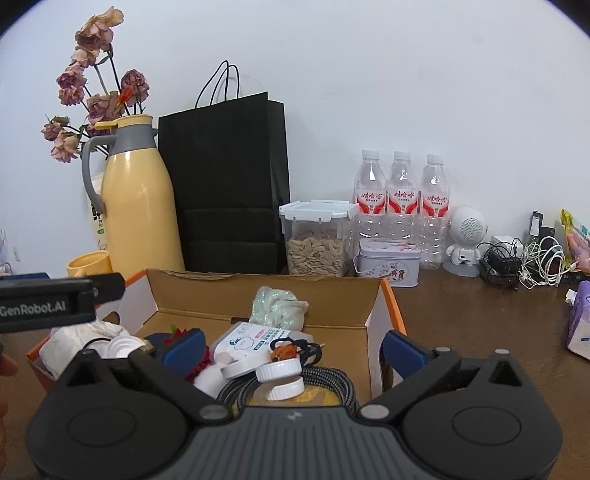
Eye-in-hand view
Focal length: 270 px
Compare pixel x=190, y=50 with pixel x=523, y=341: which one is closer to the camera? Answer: Pixel x=523, y=341.
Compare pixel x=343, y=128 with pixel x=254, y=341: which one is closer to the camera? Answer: Pixel x=254, y=341.
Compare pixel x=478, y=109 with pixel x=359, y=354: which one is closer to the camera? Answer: Pixel x=359, y=354.
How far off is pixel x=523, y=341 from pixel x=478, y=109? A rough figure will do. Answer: 0.46 m.
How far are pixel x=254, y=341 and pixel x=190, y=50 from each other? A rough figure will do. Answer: 0.67 m.
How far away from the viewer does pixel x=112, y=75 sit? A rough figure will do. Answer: 0.52 m.
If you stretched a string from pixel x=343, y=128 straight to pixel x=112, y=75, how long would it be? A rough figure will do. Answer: 0.70 m.
